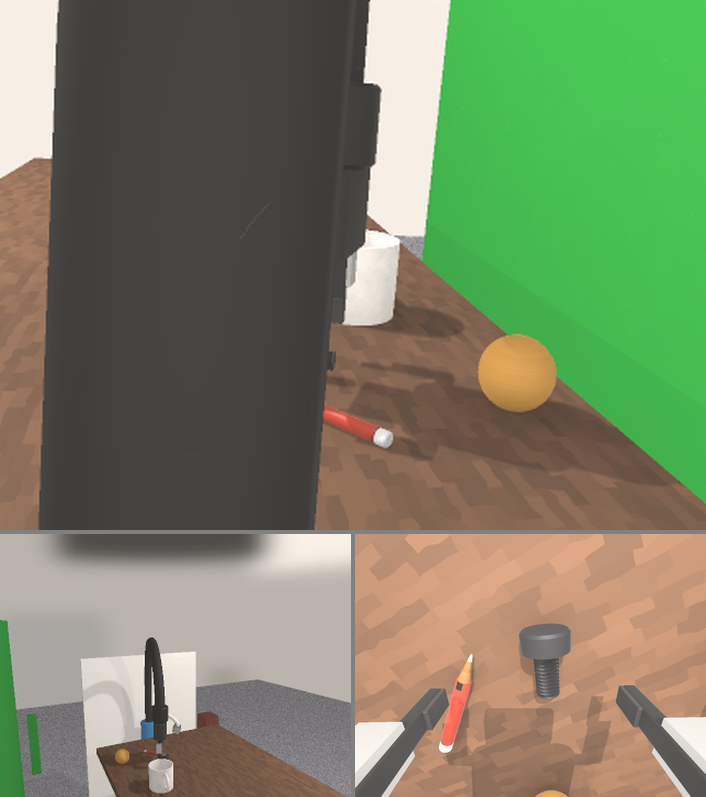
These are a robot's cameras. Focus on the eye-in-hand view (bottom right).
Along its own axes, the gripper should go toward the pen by 2.2 inches to the left and 1.0 inches down.
